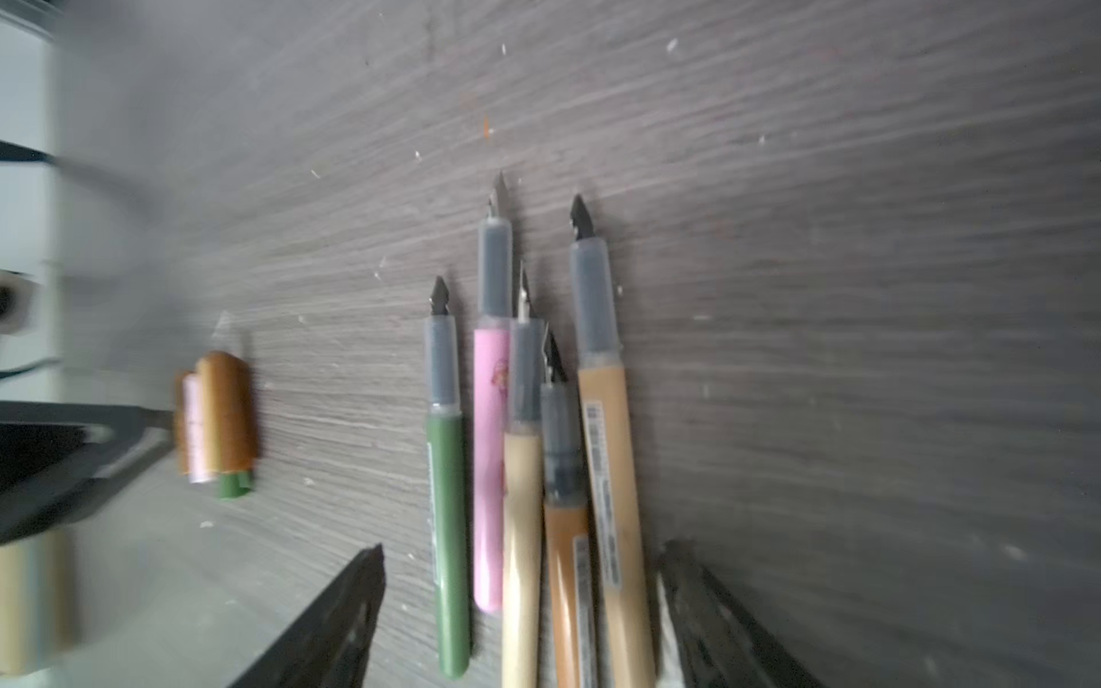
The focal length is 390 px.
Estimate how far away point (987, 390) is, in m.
0.069
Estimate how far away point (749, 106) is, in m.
0.088
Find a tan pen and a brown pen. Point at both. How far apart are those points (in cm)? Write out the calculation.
Tan pen: at (602, 380), depth ~ 9.4 cm
Brown pen: at (563, 464), depth ~ 10.1 cm
Gap in the image plane ~ 2.3 cm
Depth gap = 10.1 - 9.4 = 0.7 cm
Total distance = sqrt(gap in the image plane**2 + depth gap**2) = sqrt(2.3**2 + 0.7**2) = 2.4 cm
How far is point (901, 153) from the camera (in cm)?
7.5
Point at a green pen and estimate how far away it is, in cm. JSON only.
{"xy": [441, 350], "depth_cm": 12.8}
